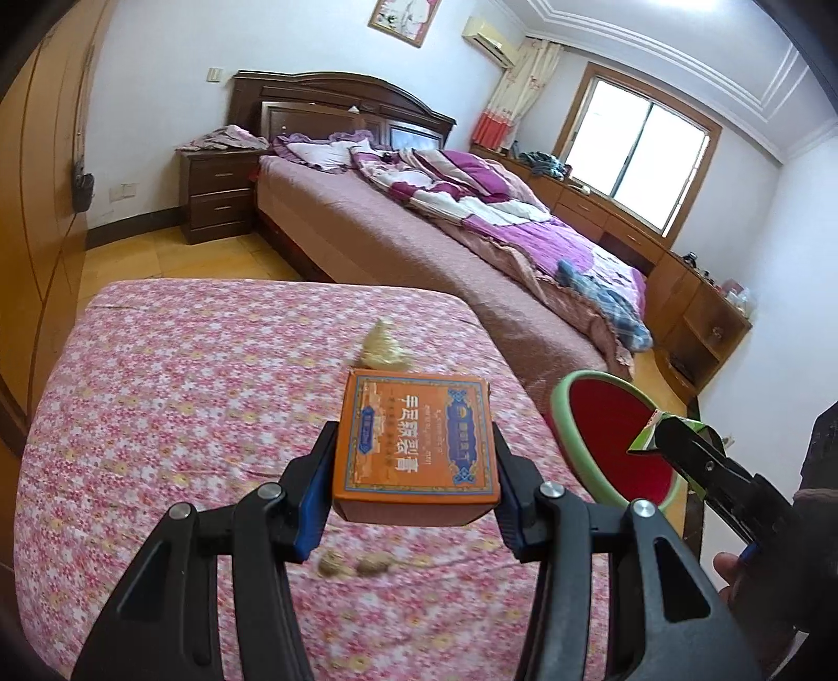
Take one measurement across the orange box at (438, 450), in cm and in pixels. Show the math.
Physical size ~ 4.7 cm
Edges: (337, 444), (495, 454)
Size in the image = sqrt((495 - 337)**2 + (454 - 444)**2) = 158 px
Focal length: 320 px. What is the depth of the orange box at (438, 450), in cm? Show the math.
Depth = focal length * physical size / size in the image = 320 * 4.7 / 158 = 9.5 cm
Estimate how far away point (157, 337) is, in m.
0.269
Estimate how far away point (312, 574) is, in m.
0.170
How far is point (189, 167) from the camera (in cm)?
112.0
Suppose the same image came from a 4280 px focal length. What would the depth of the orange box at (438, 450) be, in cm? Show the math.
Depth = focal length * physical size / size in the image = 4280 * 4.7 / 158 = 127.3 cm
